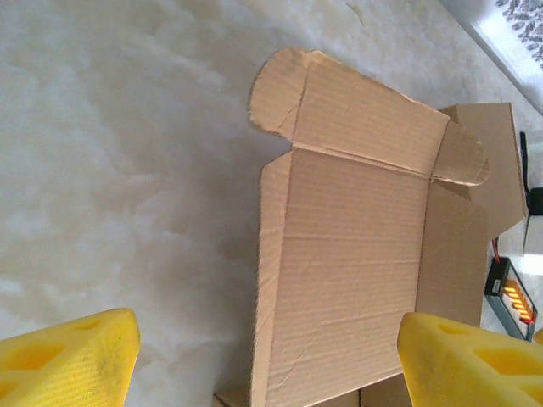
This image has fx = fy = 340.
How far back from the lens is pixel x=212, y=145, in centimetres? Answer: Roughly 23.0 centimetres.
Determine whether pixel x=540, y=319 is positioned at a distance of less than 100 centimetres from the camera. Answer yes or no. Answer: Yes
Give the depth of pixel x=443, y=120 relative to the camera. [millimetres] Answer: Its depth is about 247 millimetres.
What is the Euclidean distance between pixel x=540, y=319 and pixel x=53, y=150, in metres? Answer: About 0.755 metres apart.
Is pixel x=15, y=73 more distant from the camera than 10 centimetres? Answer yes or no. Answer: Yes
